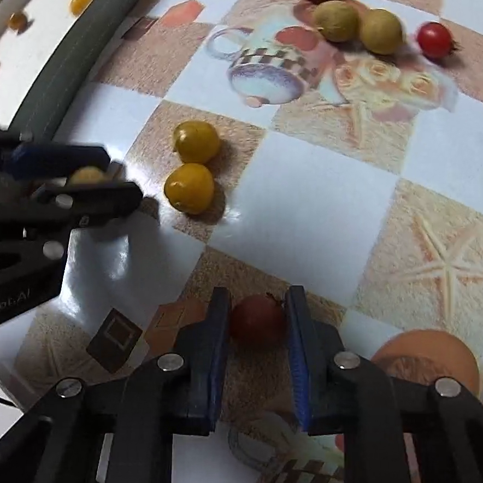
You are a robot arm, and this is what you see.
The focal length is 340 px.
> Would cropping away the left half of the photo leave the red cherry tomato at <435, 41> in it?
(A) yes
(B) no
A
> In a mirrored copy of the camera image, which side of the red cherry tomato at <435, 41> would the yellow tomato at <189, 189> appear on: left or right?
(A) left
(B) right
B
